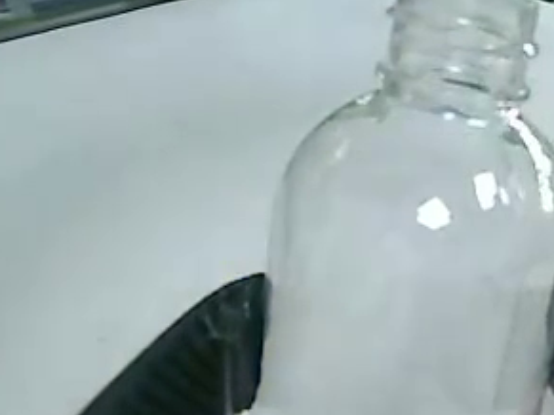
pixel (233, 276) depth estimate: 37 centimetres
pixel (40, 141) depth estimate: 50 centimetres
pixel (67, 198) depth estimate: 44 centimetres
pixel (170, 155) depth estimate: 47 centimetres
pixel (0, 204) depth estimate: 44 centimetres
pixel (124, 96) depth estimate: 54 centimetres
